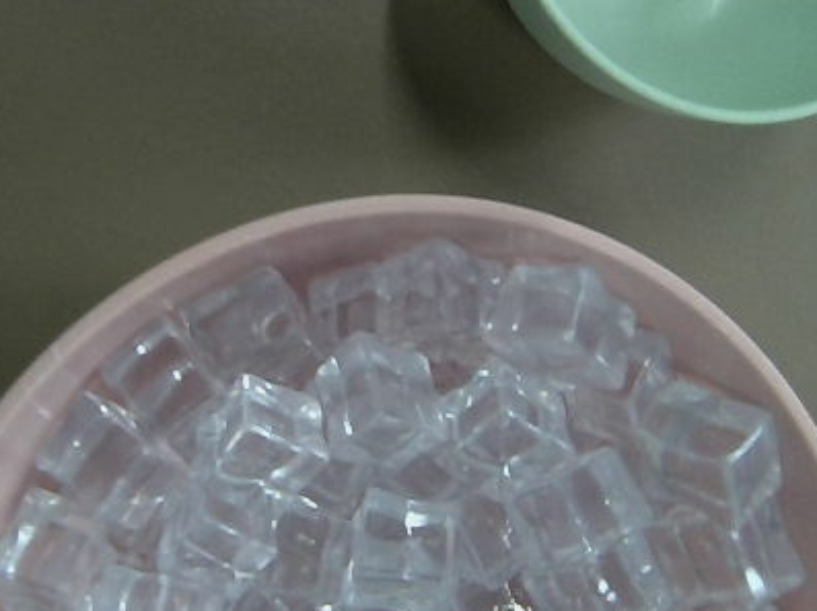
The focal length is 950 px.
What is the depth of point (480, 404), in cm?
21.8
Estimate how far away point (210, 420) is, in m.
0.22
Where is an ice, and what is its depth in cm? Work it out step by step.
Position in the image: (373, 387)
Edges: (365, 336), (392, 465)
Span in pixels = sqrt((392 - 365)^2 + (465 - 336)^2) = 132 px
Actual span: about 3.1 cm
Distance = focal length * actual span / span in pixels = 950 * 3.1 / 132 = 22.3 cm
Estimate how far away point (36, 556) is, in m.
0.21
